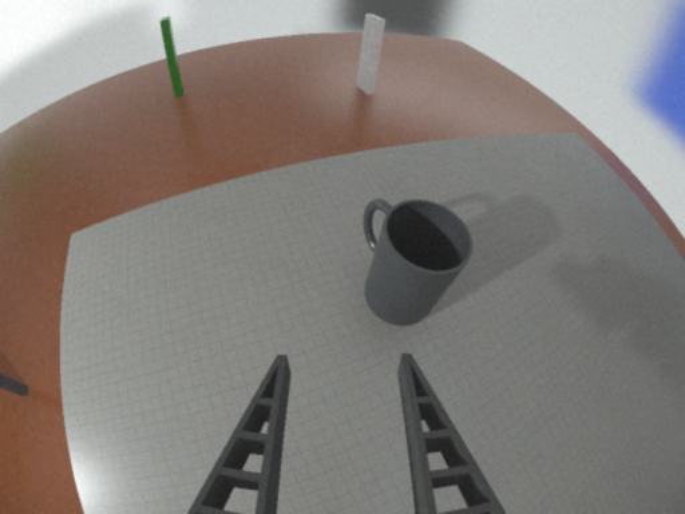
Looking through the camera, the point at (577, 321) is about 314mm away.
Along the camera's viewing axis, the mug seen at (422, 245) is 304mm out.
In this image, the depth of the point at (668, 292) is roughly 361mm.
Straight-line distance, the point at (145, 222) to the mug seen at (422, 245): 347mm.
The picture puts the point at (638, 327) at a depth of 313mm.
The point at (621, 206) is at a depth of 488mm.
